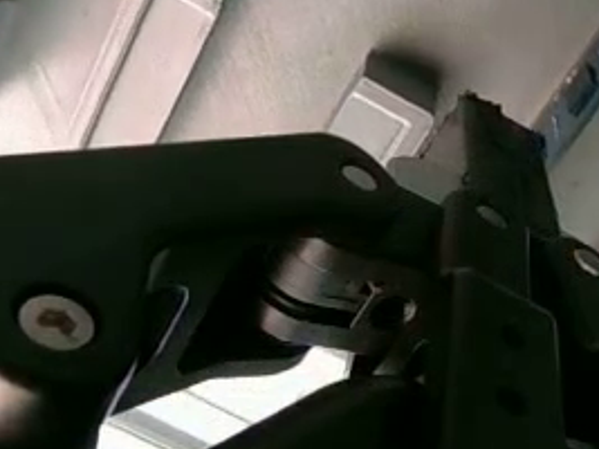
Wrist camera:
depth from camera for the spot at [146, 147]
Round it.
11 centimeters
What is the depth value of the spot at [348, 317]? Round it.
12 centimeters
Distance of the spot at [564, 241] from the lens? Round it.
13 centimeters
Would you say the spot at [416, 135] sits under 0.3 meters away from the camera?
yes
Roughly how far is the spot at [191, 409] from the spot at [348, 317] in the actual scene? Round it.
15 centimeters
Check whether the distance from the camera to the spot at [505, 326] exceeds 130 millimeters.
no
